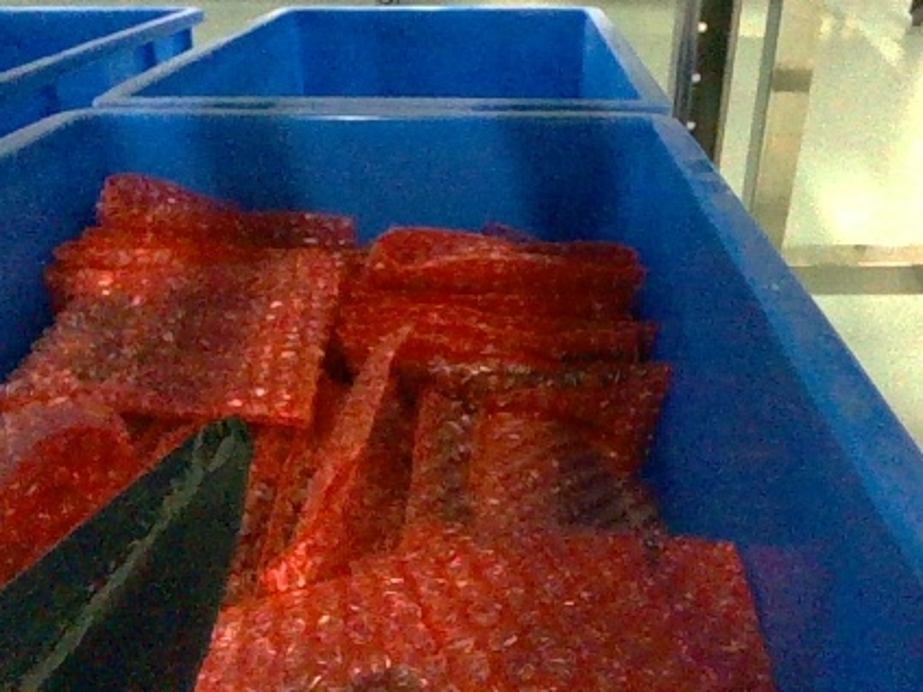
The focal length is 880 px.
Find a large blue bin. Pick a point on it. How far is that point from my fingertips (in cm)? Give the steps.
Where the fingertips would meet: pixel (595, 456), depth ≈ 10.1 cm
Large blue bin: pixel (326, 62), depth ≈ 95.9 cm
Forward = object depth - fingertip depth = 95.9 - 10.1 = 85.8 cm
Right of the fingertips ≈ -21.7 cm
Down from the fingertips ≈ -23.6 cm
Straight-line distance = sqrt(forward^2 + right^2 + down^2) = sqrt(85.8^2 + (-21.7)^2 + (-23.6)^2) = 91.6 cm
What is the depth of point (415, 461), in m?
0.34
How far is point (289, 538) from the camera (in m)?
0.29
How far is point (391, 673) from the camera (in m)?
0.22
